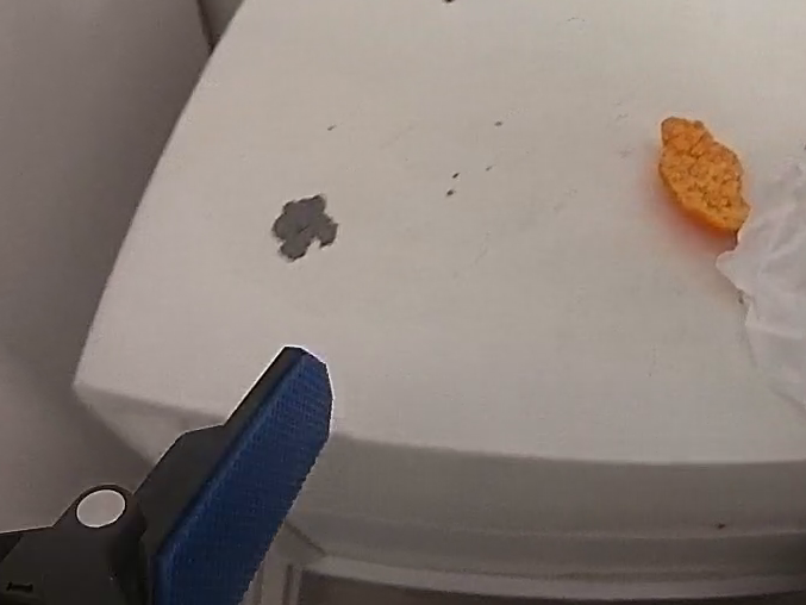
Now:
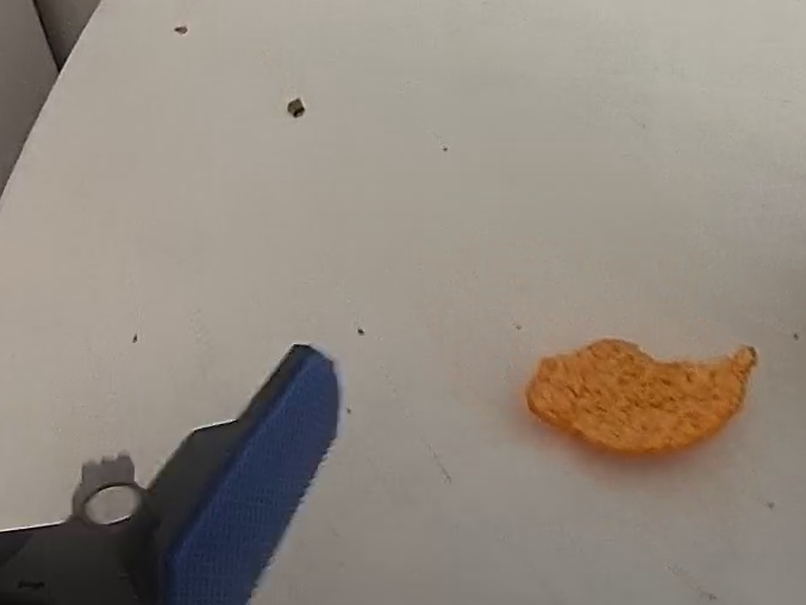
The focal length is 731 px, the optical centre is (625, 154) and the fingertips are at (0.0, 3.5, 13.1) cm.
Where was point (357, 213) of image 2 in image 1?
[496, 61]
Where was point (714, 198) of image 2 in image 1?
[763, 63]
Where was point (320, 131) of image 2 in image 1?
[467, 15]
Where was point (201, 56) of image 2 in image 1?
out of view
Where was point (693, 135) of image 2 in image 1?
[747, 26]
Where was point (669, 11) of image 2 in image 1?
out of view
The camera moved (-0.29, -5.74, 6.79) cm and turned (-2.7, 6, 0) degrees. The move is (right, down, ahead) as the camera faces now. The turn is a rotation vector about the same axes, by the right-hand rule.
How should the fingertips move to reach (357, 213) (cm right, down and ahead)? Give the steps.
In image 1: (496, 61)
Lens distortion: small
Without the rotation = (496, 61) rotated by (2.7, -6, 0) degrees = (414, 23)
Parallax in y = 23 - 213 = -190 px
Pixels from centre = 23 - 154 = -131 px
Depth = (focal length × move down - pixels from centre × move ahead) / parallax = (731 × (-5.74) - (-131) × 6.79) / (-190) = (-4195.94 - (-889.49)) / (-190) = -3306.45 / (-190) = 17.4 cm
Right of the camera ≈ -6.7 cm
Down from the camera ≈ 1.5 cm
Offset = (right, down, depth) - fingertips = (-6.7, 1.5, 17.4) - (0.0, 3.5, 13.1) = (-6.7, -2.0, 4.3) cm
Between the fingers? no
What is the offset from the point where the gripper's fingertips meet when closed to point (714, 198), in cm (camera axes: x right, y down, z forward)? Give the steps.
In image 1: (763, 63)
Lens distortion: small
Without the rotation = (763, 63) rotated by (2.7, -6, 0) degrees = (686, 29)
Parallax in y = 29 - 198 = -169 px
Pixels from centre = 29 - 154 = -125 px
Depth = (focal length × move down - pixels from centre × move ahead) / parallax = (731 × (-5.74) - (-125) × 6.79) / (-169) = (-4195.94 - (-848.75)) / (-169) = -3347.19 / (-169) = 19.8 cm
Right of the camera = (x - centre x) × depth / focal length = (714 - 625) × 19.8 / 731 = 2.4 cm
Down from the camera = (y - centre y) × depth / focal length = (198 - 154) × 19.8 / 731 = 1.2 cm
Offset = (right, down, depth) - fingertips = (2.4, 1.2, 19.8) - (0.0, 3.5, 13.1) = (2.4, -2.3, 6.7) cm
Between the fingers? no
